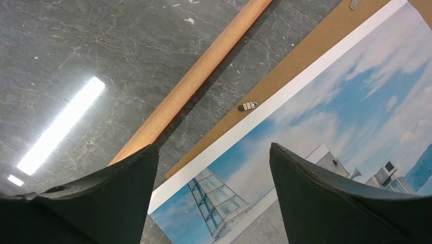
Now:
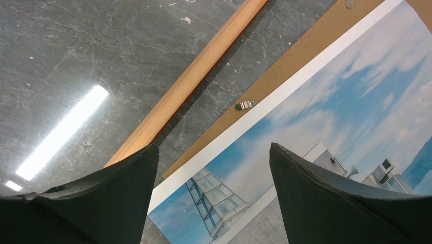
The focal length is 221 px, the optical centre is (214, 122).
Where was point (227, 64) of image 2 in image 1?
[230, 65]
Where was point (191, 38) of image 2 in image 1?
[195, 39]
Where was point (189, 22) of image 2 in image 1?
[192, 23]
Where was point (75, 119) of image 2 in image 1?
[78, 119]
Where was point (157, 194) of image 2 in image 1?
[159, 194]
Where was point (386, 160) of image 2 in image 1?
[389, 163]
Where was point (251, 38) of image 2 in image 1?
[254, 40]
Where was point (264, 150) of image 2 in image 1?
[265, 151]
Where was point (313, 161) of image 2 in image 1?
[316, 163]
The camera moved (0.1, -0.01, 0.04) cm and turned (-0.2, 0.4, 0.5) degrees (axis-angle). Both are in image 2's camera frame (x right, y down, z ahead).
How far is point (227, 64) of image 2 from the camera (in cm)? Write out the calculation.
In image 1: (230, 65)
Lens distortion: small
Corrected for the turn = (230, 65) rotated by (0.2, -0.4, -0.5) degrees = (228, 64)
Shift in x = 228 - 227 = 1 px, too small to triangulate
Depth ~ 23.7 cm
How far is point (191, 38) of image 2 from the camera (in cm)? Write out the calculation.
In image 1: (195, 39)
Lens distortion: small
Corrected for the turn = (195, 39) rotated by (0.2, -0.4, -0.5) degrees = (193, 38)
Shift in x = 193 - 191 = 2 px, too small to triangulate
Depth ~ 23.4 cm
